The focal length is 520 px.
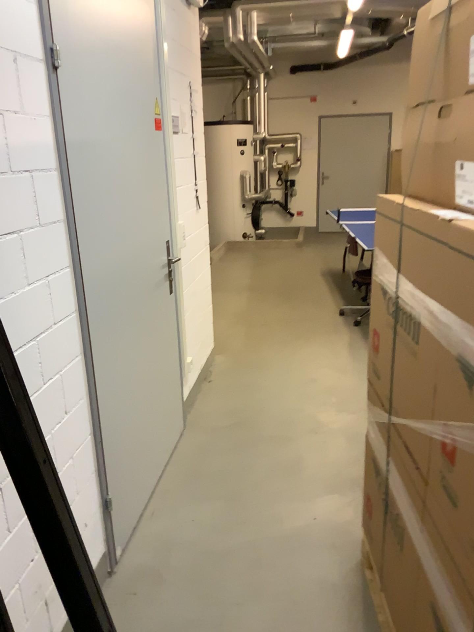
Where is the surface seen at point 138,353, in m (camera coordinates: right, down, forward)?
(-0.41, 0.18, 2.19)

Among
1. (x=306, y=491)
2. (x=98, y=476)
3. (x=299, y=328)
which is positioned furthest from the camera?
(x=299, y=328)

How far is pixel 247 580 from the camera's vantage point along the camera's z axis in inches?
75.7

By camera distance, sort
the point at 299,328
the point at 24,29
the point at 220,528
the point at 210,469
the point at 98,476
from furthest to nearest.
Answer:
the point at 299,328 > the point at 210,469 > the point at 220,528 > the point at 98,476 > the point at 24,29

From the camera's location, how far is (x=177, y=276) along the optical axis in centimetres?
273

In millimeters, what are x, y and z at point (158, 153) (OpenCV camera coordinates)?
(-358, -717, 2406)

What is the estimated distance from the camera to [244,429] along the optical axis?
9.68ft

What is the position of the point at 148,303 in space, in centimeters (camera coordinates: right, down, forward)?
(-38, -2, 228)

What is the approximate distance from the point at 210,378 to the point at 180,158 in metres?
1.54

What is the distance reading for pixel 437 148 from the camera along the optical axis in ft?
4.25

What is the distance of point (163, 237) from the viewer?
2459mm

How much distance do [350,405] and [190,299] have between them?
45.7 inches

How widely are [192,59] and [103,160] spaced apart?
1.34m

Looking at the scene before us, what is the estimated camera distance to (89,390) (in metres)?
1.73

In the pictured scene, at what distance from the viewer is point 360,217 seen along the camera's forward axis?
4773mm

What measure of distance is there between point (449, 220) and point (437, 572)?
79cm

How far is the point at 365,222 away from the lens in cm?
475

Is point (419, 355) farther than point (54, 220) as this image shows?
No

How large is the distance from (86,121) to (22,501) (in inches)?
46.2

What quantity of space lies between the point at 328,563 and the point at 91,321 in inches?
49.7

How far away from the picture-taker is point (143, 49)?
222 centimetres

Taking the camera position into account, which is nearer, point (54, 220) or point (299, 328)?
point (54, 220)

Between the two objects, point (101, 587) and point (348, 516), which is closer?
point (101, 587)
